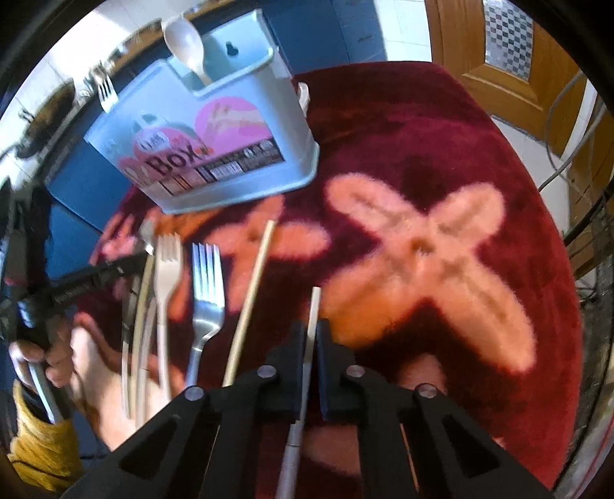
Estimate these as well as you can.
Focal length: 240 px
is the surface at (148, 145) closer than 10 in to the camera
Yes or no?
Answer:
yes
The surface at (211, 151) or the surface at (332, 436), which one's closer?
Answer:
Should be the surface at (332, 436).
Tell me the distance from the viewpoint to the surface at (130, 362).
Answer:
Approximately 6.3 in.
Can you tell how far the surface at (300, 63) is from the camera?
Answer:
The depth is 12.0 in.
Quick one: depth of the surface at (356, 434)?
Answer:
The depth is 3.8 in.
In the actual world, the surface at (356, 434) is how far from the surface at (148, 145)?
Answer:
approx 9.4 in
